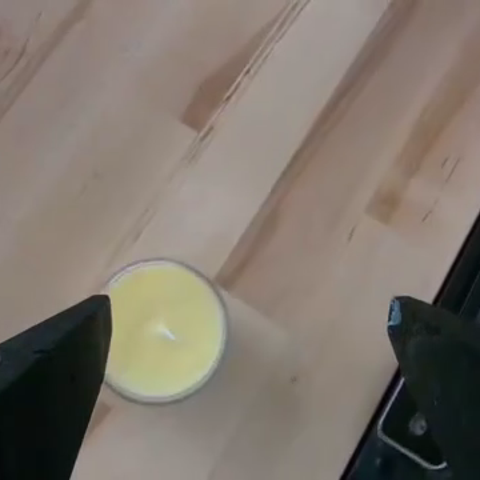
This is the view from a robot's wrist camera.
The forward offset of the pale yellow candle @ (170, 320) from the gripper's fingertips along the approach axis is 0.043 m.
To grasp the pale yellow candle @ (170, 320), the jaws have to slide left.
